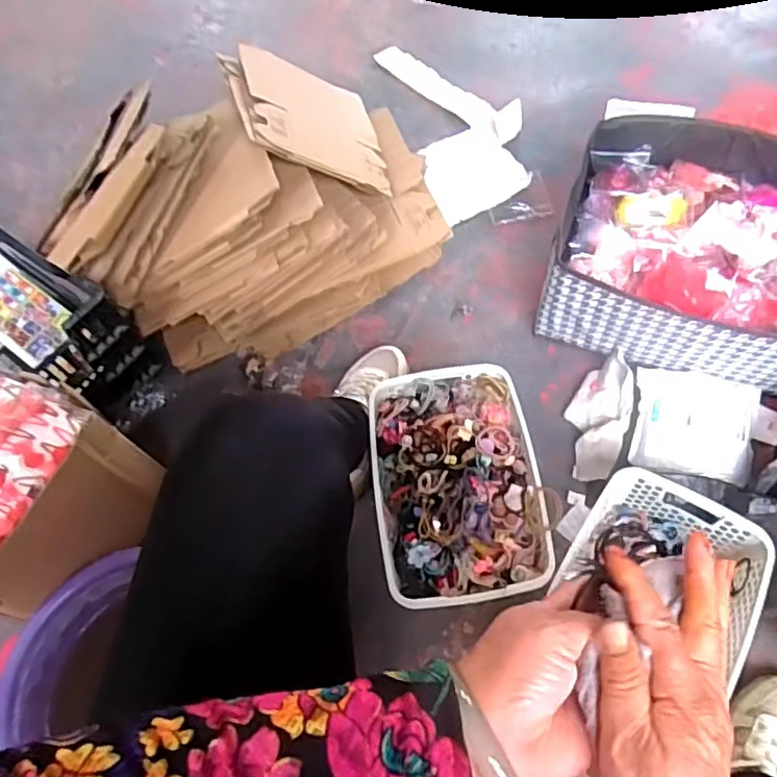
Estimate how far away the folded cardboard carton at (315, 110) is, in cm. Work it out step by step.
Edges: (216, 55), (391, 195)
Physical size ≈ 36.4 cm
Apparent size = √((391 - 216)² + (195 - 55)²) = 224 px
Focal length ≈ 630 px
Distance from the camera = focal length · physical size / apparent size = 630 · 36.4 / 224 = 102.4 cm
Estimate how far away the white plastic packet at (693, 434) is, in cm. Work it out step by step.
Edges: (635, 418), (751, 435)
Physical size ≈ 15.7 cm
Apparent size = √((751 - 635)² + (435 - 418)²) = 117 px
Distance from the camera = focal length · physical size / apparent size = 630 · 15.7 / 117 = 84.5 cm
